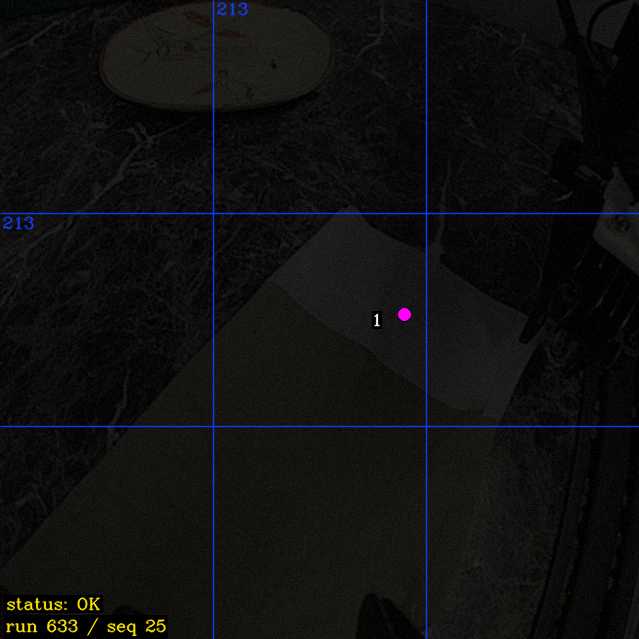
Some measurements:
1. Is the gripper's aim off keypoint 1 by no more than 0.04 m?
no
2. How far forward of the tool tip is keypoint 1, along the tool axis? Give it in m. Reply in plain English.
Approx. 0.204 m.
